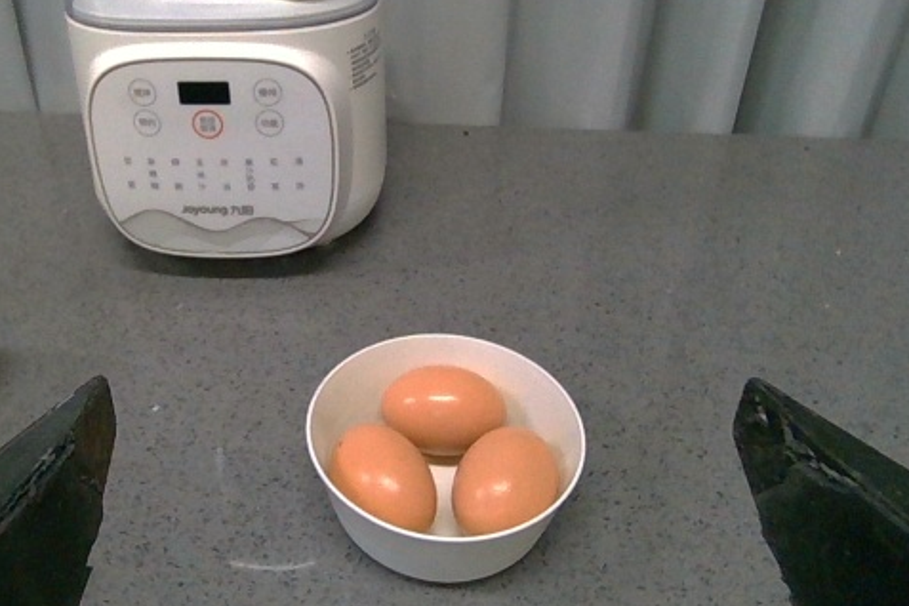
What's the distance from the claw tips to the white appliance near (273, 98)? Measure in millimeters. 348 millimeters.
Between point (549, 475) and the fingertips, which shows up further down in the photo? Point (549, 475).
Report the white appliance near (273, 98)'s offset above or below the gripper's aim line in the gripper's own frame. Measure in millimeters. Down by 83 millimeters.
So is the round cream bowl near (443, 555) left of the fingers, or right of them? Right.
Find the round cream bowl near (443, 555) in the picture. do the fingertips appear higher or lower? Higher.
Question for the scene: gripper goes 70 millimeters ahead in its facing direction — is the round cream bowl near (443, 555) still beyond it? Yes.
